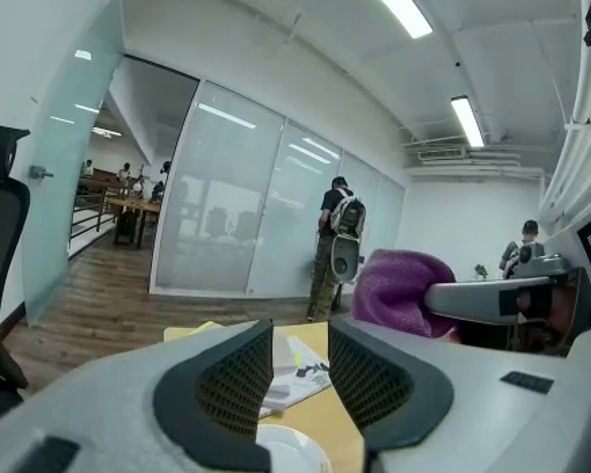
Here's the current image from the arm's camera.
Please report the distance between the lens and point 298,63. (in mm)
Approximately 2227 mm.

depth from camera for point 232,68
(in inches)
Close to 72.7 in.

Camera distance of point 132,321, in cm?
That's 135.1 cm.

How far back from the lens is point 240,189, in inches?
88.2 in or so.

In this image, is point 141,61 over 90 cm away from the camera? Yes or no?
Yes.

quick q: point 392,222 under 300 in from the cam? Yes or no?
Yes.

